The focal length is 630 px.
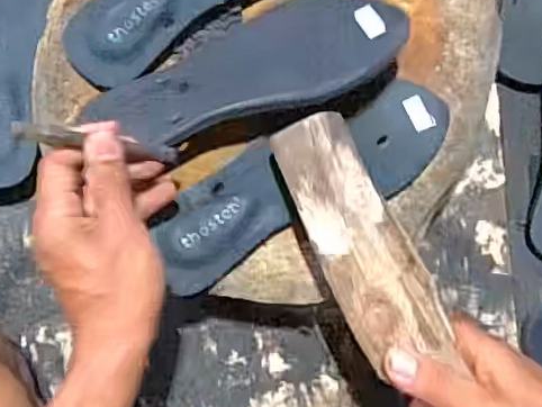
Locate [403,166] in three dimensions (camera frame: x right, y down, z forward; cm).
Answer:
(9.6, -2.8, 46.6)

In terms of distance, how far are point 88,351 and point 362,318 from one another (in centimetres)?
16.7

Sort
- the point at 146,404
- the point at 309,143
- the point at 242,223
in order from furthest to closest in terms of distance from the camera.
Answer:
1. the point at 146,404
2. the point at 242,223
3. the point at 309,143

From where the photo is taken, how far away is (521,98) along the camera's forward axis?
533mm

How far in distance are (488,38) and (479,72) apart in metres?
0.026

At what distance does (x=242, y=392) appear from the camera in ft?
1.774

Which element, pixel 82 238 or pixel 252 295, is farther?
pixel 252 295

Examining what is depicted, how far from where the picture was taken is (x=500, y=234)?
548 millimetres

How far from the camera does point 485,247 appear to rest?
0.548 m

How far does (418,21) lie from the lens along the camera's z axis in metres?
0.473

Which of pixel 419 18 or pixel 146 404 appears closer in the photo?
pixel 419 18

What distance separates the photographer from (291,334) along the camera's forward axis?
54.6cm

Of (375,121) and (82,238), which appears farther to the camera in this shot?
(375,121)

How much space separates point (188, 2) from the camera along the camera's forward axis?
0.459 meters

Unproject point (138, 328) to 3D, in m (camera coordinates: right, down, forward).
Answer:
(-0.075, 0.070, 0.362)

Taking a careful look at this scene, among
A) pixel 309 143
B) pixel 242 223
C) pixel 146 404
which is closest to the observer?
pixel 309 143

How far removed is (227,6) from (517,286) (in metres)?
0.332

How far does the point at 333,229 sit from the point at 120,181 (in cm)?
13.9

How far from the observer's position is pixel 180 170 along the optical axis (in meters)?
0.473

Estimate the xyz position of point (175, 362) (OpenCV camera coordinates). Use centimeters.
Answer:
(-8.0, 13.0, 53.6)

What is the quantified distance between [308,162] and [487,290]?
8.98 inches

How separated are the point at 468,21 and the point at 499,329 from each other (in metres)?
0.255

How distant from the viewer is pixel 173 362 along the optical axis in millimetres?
536
